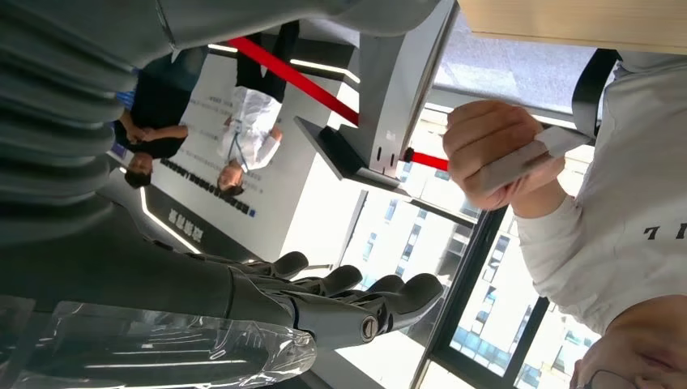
(1) Need depth of point [456, 198] from the camera. [meters]
Solution: 3.48 metres.
(2) Determine the additional camera distance of point [465, 210] over point [570, 325]. [meters]
Solution: 0.69 metres.
(3) What is the distance between the camera and point [347, 259], in meters?
Solution: 3.96 metres.
(4) Point [483, 248] or point [245, 144], farther from camera?
Solution: Point [483, 248].
(5) In this image, is point [373, 271] over 2 metres away from the camera?
Solution: Yes.
(6) Point [456, 198] to point [570, 325], how far, in meters?
Solution: 1.42 metres.
(7) Please give distance of point [483, 248] from point [347, 259]. [meters]
Solution: 1.48 metres.
